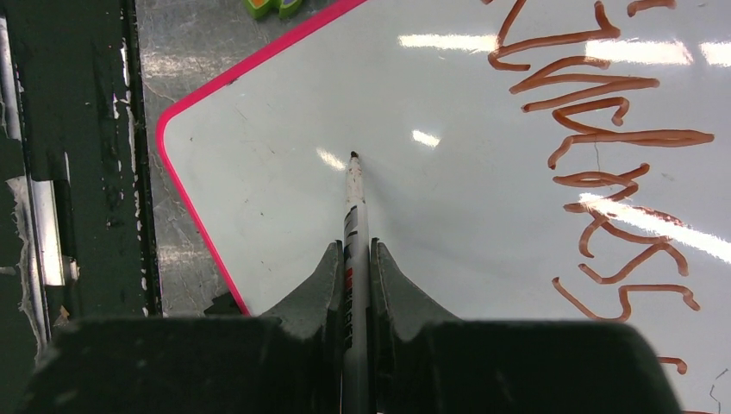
[request] Is the point at (603, 103) less than 9.4 cm out from the lens?
[reply] No.
[request] Can you tell how far the point at (596, 89) is from the camera in centimeters?
[reply] 13.5
[request] Which object has the greater depth, the point at (41, 164) or the point at (222, 89)?
[reply] point at (41, 164)
[request] Depth of the point at (265, 111) from the viewer in centimeters?
[reply] 19.0
[request] what depth is the point at (659, 55) at
Measure in centimeters.
[reply] 12.5
[request] Guess how far the point at (445, 165) is from the lens. Measure in centimeters.
[reply] 16.6
[request] Using depth, how far is the point at (445, 165) from the point at (659, 55) in centimeters?
[reply] 8.2
[request] dist the point at (603, 103) to the point at (265, 111) in centimeters?
[reply] 14.9
